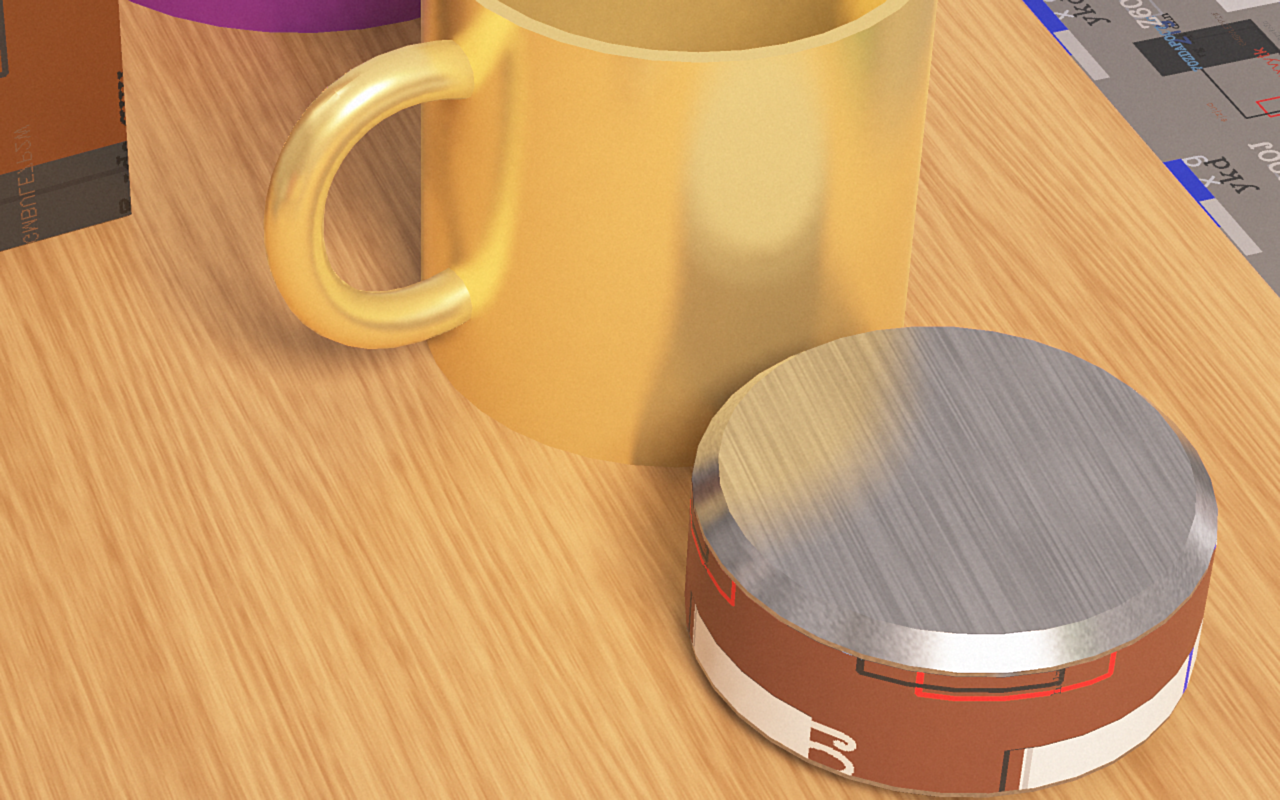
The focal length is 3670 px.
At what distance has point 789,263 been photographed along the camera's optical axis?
62.1 cm

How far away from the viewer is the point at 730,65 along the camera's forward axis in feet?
1.940

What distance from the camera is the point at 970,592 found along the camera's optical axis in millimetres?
568

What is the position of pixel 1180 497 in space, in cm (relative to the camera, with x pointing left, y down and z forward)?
(-8.7, 1.6, 58.8)

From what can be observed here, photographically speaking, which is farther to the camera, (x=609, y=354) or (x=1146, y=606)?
(x=609, y=354)

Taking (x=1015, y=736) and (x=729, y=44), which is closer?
(x=1015, y=736)

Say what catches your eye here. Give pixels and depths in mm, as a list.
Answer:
- can [948,561]: 574 mm

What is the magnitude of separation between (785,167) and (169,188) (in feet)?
0.487

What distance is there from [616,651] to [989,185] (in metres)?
0.153

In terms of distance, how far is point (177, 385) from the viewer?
0.656 metres

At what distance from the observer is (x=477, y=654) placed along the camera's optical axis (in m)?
0.605

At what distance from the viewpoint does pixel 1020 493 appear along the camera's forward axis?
0.587 m

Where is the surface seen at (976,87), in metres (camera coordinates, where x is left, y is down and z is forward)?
(-0.068, -0.063, 0.740)

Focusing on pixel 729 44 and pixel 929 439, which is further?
pixel 729 44

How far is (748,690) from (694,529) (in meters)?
0.027

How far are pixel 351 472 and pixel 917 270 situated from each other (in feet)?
0.396

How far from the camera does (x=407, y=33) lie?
0.747m

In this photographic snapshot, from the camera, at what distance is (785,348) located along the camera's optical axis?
0.633 meters
